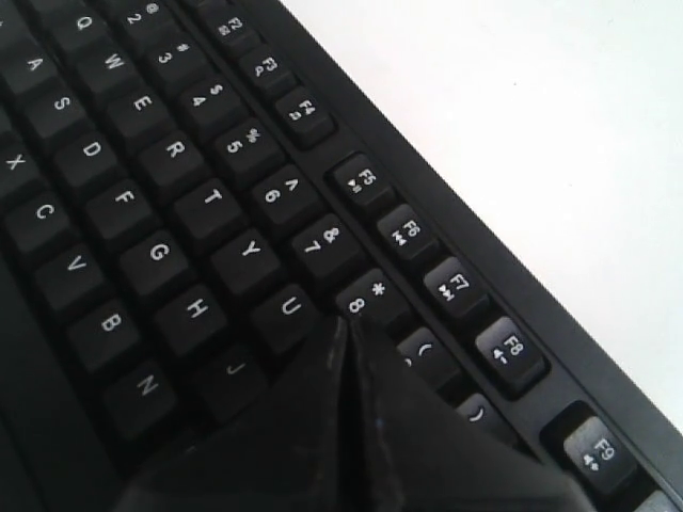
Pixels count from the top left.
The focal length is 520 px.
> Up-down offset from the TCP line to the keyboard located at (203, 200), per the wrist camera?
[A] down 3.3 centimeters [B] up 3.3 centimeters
B
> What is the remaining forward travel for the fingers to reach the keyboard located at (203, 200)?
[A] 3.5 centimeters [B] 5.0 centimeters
A
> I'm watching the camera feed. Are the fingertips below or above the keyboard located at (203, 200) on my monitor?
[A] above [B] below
B
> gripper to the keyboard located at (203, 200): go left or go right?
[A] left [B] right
A
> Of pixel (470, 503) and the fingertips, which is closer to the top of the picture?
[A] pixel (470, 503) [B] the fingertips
B
